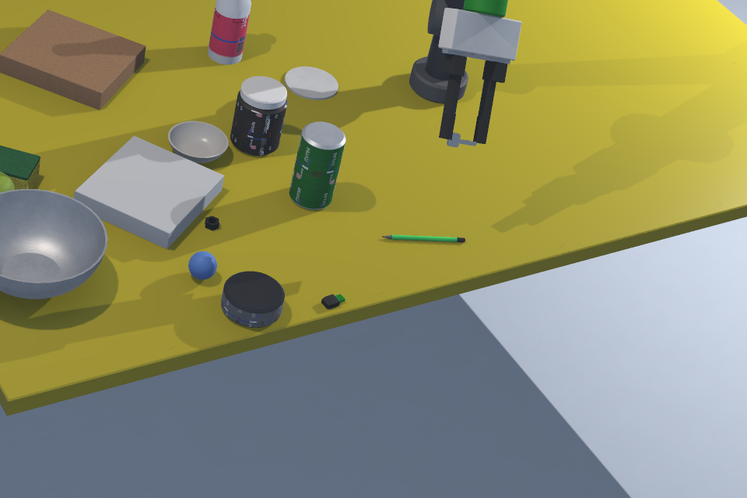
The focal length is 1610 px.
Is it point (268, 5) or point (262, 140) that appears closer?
point (262, 140)

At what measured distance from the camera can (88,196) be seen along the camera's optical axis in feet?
7.51

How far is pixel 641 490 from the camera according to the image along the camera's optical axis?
3.03m

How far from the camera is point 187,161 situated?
2.40 m

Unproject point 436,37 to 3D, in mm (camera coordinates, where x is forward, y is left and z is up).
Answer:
(2662, -105, 350)

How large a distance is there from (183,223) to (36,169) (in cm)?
22.8

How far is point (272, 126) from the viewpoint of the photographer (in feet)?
8.06

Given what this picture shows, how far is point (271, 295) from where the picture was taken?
2201 mm

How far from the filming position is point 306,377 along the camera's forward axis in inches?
121.12

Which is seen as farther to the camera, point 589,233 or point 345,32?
point 345,32

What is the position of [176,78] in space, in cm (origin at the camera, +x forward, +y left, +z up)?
(260.7, 32.0, 27.6)

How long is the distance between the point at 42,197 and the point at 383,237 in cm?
51.0

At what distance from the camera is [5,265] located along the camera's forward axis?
2185 millimetres

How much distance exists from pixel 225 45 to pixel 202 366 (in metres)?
0.69

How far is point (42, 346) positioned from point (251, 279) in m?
0.30

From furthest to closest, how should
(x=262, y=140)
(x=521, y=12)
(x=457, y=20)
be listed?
(x=521, y=12) → (x=262, y=140) → (x=457, y=20)

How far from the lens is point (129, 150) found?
239.0 centimetres
